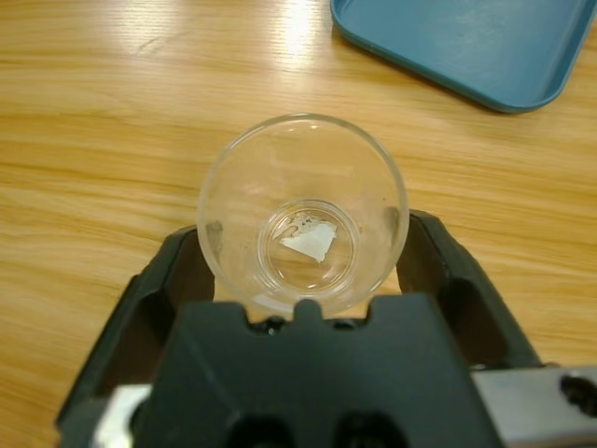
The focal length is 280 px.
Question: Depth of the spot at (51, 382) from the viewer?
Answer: Maybe 0.170 m.

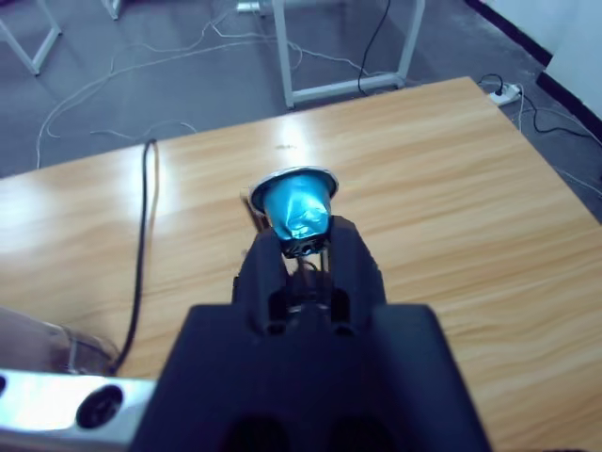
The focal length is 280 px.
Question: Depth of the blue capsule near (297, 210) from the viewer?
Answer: Maybe 0.101 m.

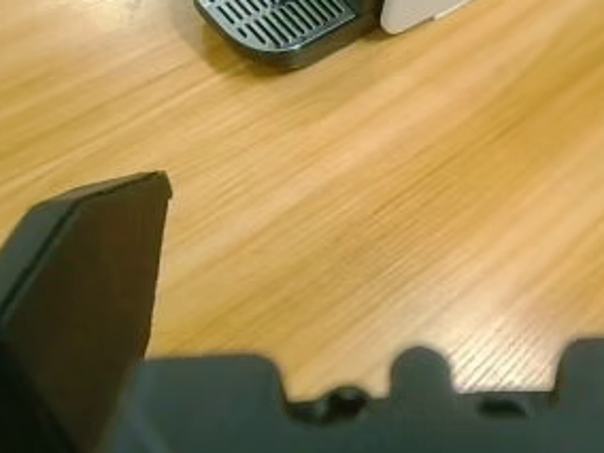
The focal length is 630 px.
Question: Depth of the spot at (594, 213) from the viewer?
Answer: Maybe 0.371 m.

